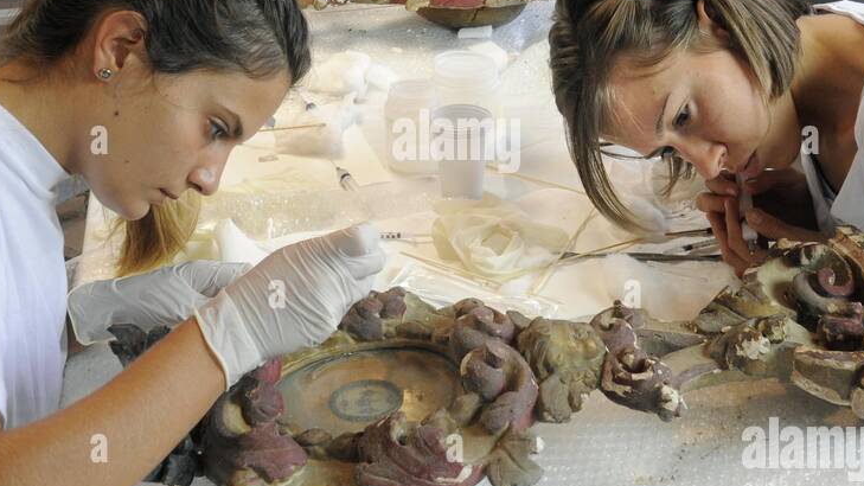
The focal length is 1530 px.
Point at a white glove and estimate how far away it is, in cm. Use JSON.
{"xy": [290, 299], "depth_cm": 110.2}
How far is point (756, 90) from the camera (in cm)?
130.2
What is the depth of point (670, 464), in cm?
116.2
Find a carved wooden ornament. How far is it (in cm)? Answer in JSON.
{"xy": [528, 373], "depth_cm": 115.2}
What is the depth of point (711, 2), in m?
1.29
